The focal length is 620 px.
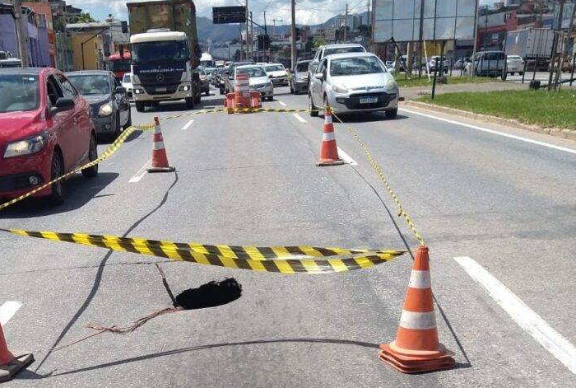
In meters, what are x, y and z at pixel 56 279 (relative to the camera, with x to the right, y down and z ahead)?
(-1.88, 0.70, 5.10)

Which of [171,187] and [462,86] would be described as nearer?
[171,187]

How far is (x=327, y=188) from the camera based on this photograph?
8.46 metres

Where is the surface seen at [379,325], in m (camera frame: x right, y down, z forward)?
(0.59, 0.85, 4.00)

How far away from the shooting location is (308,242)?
19.3ft

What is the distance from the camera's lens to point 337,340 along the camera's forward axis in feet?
12.6

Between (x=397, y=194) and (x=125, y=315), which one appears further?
(x=397, y=194)

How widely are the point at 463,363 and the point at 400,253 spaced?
2.56 feet

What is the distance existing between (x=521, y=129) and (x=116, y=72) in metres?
41.7

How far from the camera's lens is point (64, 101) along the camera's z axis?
8.26m

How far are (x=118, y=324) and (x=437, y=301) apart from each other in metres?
2.19

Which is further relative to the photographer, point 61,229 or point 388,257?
point 61,229

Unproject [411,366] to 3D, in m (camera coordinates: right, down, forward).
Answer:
(0.68, 0.95, 3.41)

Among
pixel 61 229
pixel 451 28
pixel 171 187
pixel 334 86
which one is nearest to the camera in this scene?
pixel 61 229

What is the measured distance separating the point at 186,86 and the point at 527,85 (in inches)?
665

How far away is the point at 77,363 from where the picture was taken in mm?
3685

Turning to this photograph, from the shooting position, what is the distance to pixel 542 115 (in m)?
14.9

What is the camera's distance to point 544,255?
207 inches

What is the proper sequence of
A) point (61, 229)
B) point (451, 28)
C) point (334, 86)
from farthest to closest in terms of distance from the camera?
point (451, 28), point (334, 86), point (61, 229)

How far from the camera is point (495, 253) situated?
5.35 metres

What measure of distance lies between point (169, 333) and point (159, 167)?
6561 millimetres

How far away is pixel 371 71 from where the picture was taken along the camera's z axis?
58.9 feet

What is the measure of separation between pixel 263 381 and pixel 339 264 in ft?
3.88
